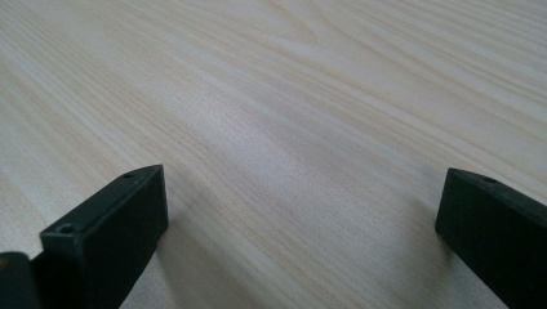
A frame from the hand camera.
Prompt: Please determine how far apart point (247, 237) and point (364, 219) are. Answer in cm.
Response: 4.1

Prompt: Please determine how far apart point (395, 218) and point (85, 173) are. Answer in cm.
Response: 11.6

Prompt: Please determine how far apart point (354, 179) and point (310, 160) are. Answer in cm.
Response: 1.8

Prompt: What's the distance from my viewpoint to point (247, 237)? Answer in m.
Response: 0.096

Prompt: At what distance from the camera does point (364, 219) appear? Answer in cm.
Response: 9.8

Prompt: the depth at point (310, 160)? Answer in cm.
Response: 10.9

